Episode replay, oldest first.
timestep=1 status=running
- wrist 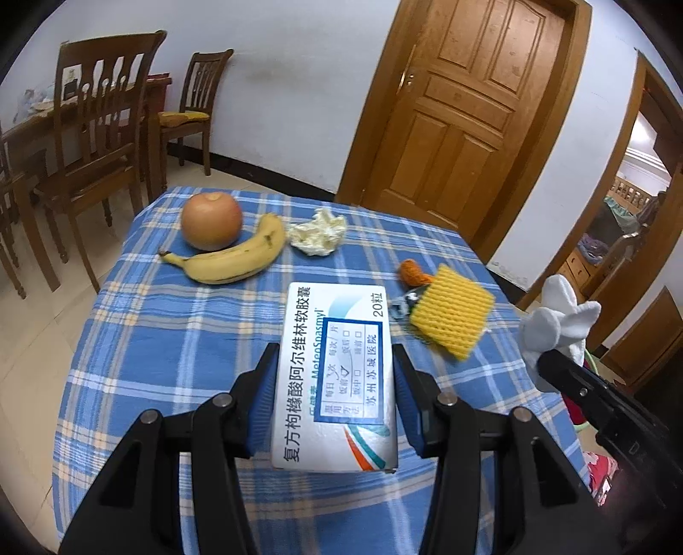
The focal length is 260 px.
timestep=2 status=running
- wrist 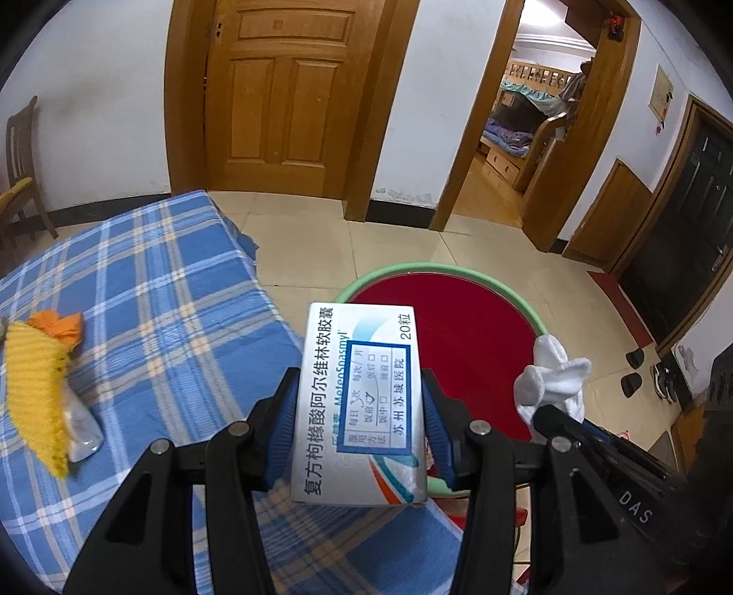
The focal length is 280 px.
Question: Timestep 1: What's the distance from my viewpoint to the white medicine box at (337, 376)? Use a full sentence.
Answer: The white medicine box at (337, 376) appears at a camera distance of 10.2 cm.

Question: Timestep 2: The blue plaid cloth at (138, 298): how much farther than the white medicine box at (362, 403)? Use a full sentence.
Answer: The front-to-back separation from the white medicine box at (362, 403) back to the blue plaid cloth at (138, 298) is 7.8 cm.

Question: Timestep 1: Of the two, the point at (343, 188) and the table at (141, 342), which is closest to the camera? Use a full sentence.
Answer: Looking at the point at (343, 188) and the table at (141, 342), the camera sits closer to the table at (141, 342).

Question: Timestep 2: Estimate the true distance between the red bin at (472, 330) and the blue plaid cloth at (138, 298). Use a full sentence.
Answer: Between the red bin at (472, 330) and the blue plaid cloth at (138, 298), the distance is 37.0 cm.

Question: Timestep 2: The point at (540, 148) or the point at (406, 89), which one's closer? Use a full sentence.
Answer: In the depth comparison of the point at (406, 89) and the point at (540, 148), the closer one is the point at (406, 89).

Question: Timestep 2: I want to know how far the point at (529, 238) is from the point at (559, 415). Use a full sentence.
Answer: A straight line from the point at (529, 238) to the point at (559, 415) would be 201.2 cm long.

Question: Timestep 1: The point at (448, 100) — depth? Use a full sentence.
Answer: The point at (448, 100) appears at a camera distance of 112.8 cm.

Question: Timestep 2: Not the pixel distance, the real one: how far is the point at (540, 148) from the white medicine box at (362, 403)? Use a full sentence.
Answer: The Euclidean distance from the point at (540, 148) to the white medicine box at (362, 403) measures 317.5 cm.

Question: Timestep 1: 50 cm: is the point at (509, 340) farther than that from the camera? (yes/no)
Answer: No

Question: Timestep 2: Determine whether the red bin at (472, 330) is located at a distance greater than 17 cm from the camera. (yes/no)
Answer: Yes

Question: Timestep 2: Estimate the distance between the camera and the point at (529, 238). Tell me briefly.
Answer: The point at (529, 238) is at a depth of 173.5 cm.

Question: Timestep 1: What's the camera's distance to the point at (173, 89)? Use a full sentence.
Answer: The picture puts the point at (173, 89) at a depth of 126.6 cm.

